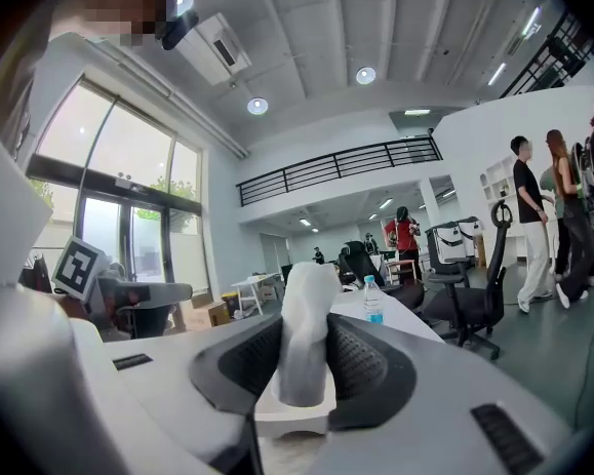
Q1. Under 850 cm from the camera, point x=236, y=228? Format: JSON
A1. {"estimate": true}

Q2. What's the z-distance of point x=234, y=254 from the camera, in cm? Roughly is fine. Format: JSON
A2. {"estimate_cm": 387}

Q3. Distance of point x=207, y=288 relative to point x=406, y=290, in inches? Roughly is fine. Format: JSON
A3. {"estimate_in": 143}

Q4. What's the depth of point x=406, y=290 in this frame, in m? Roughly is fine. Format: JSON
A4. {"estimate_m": 1.33}

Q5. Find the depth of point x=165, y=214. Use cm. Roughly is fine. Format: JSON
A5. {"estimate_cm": 241}

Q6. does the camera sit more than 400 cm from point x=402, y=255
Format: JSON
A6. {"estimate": false}

